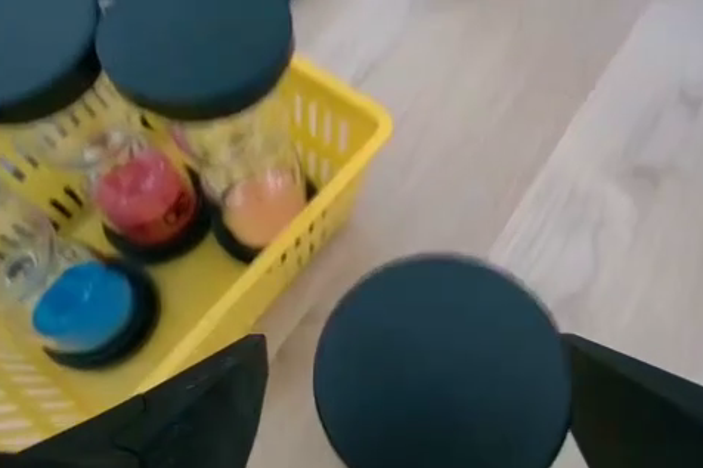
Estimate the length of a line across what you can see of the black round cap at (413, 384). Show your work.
Actual size ≈ 4.6 cm
Edges: (315, 384), (569, 384)
Size in pixels = 569 - 315 = 254 px
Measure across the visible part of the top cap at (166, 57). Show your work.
Actual size ≈ 4.3 cm
Edges: (99, 57), (290, 57)
Size in pixels = 290 - 99 = 191 px
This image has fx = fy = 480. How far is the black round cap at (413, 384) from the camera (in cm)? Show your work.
Distance from the camera = focal length × actual size / size in pixels = 480 × 4.6 / 254 = 8.7 cm
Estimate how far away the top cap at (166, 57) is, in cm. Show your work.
Distance from the camera = focal length × actual size / size in pixels = 480 × 4.3 / 191 = 10.8 cm
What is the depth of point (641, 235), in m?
0.198
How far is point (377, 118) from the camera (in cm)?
15.2
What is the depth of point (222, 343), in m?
0.155
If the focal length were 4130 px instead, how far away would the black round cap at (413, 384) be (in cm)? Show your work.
Distance from the camera = focal length × actual size / size in pixels = 4130 × 4.6 / 254 = 74.8 cm
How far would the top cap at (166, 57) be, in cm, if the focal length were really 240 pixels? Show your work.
Distance from the camera = focal length × actual size / size in pixels = 240 × 4.3 / 191 = 5.4 cm
